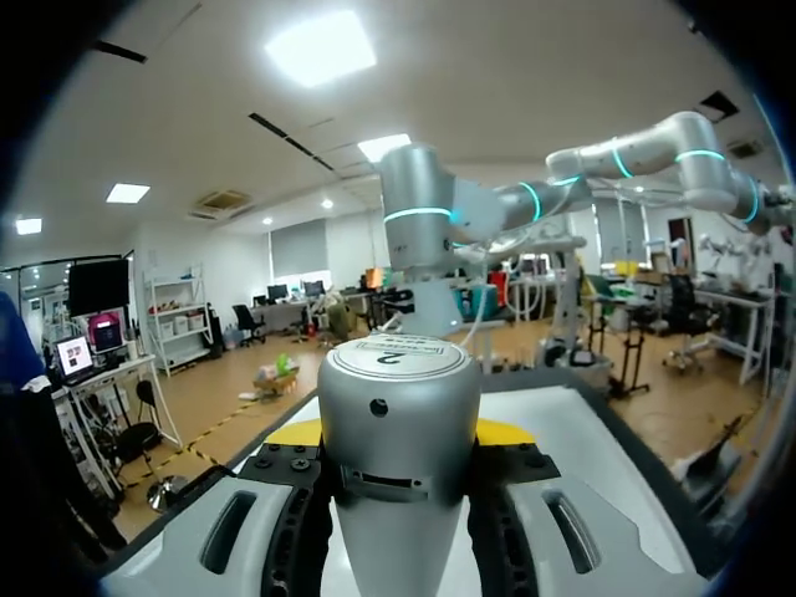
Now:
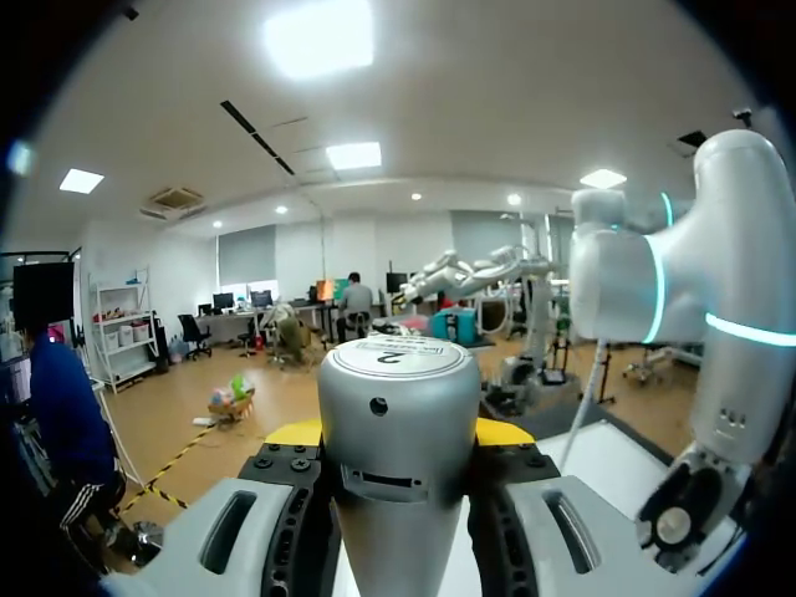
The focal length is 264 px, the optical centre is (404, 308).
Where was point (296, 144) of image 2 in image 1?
[329, 143]
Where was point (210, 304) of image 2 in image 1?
[265, 295]
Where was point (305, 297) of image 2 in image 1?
[356, 286]
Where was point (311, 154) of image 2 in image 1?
[346, 151]
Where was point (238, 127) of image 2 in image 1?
[269, 133]
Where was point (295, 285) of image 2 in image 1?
[347, 274]
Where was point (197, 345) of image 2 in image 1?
[251, 333]
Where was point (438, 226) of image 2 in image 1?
hidden
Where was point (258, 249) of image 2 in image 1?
[310, 242]
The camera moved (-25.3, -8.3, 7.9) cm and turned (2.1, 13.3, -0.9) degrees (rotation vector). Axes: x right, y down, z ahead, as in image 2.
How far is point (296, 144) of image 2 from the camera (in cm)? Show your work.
In image 1: (329, 143)
Lens distortion: too large to triangulate
Estimated depth ≈ 220.0 cm
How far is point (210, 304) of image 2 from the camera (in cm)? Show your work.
In image 1: (265, 295)
Lens distortion: too large to triangulate
Estimated depth ≈ 451.6 cm
